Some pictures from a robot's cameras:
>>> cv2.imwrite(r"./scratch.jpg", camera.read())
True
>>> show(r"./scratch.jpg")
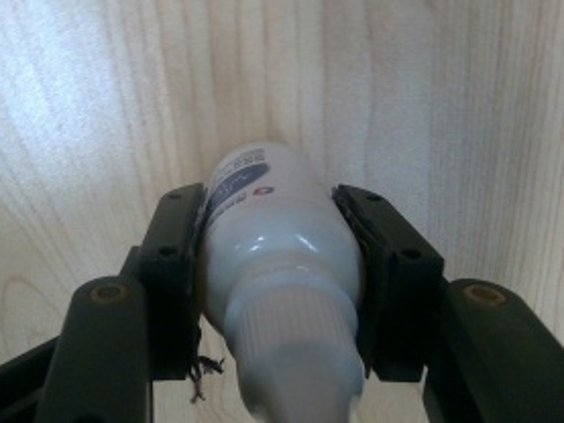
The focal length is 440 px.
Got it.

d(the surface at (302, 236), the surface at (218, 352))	8.5 cm
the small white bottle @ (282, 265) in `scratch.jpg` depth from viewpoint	7.2 cm
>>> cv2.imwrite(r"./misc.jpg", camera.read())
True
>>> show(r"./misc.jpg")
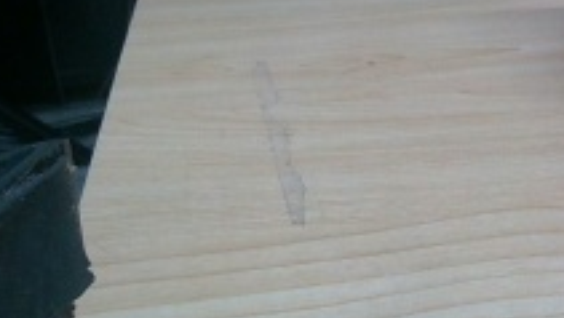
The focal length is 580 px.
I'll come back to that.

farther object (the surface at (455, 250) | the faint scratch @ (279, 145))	The faint scratch @ (279, 145)
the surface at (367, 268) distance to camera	22.2 cm
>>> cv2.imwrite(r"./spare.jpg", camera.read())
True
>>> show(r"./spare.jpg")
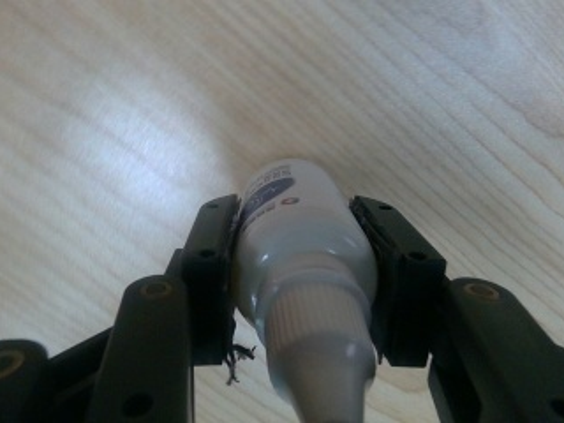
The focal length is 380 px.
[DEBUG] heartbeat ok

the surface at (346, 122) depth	12.1 cm
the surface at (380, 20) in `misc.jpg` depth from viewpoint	41.5 cm
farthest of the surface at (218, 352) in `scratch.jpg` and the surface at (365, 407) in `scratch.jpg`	The surface at (365, 407) in `scratch.jpg`
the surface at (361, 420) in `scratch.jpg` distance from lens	18.0 cm
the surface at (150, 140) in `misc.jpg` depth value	29.9 cm
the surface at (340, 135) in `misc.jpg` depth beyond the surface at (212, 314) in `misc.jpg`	8.7 cm
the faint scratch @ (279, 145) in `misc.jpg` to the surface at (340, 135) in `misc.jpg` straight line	3.2 cm
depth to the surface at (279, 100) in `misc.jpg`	32.6 cm
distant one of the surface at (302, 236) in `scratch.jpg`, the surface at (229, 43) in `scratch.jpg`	The surface at (229, 43) in `scratch.jpg`
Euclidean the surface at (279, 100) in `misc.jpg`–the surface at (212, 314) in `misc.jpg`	14.9 cm
